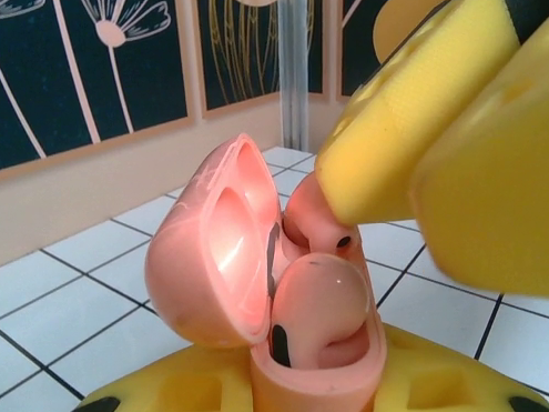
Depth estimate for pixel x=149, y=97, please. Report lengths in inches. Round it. Looks like 25 inches.
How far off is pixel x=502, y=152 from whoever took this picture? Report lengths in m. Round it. Approximately 0.04 meters.
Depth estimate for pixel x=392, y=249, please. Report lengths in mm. The depth is 532 millimeters.
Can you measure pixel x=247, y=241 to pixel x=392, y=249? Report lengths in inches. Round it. ~19 inches
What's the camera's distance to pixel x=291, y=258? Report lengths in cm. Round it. Looks like 9 centimeters.
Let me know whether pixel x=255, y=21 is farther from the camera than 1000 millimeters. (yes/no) no
